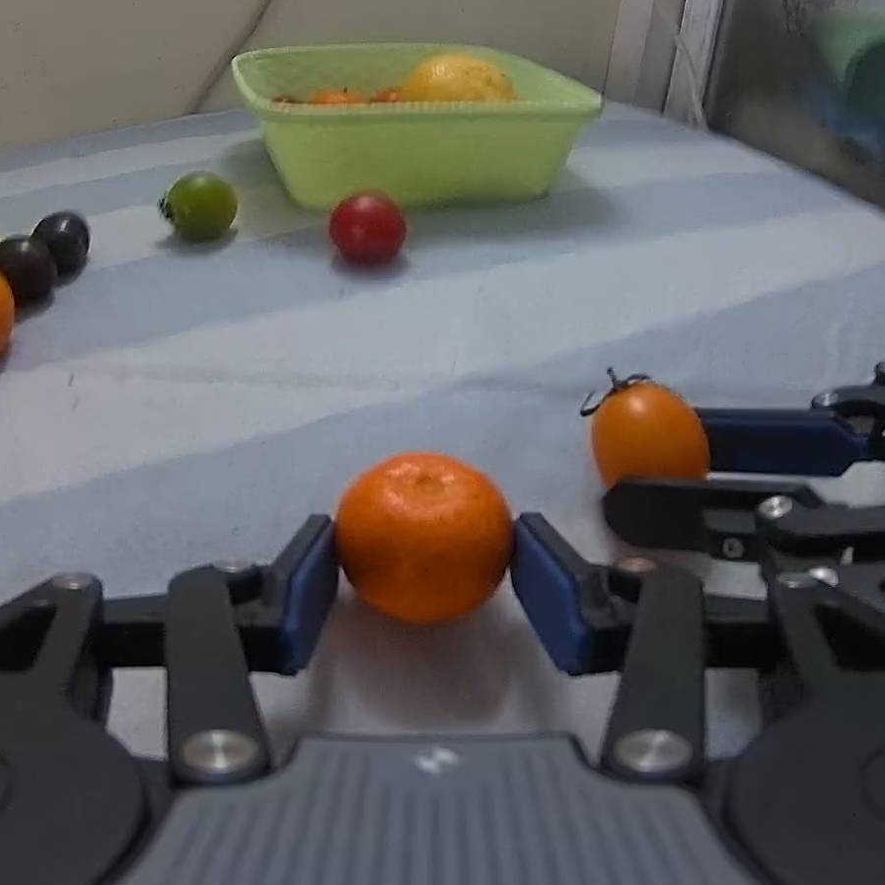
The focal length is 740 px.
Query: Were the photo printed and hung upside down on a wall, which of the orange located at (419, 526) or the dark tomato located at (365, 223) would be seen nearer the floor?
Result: the dark tomato
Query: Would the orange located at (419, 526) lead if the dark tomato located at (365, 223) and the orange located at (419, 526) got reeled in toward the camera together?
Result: yes
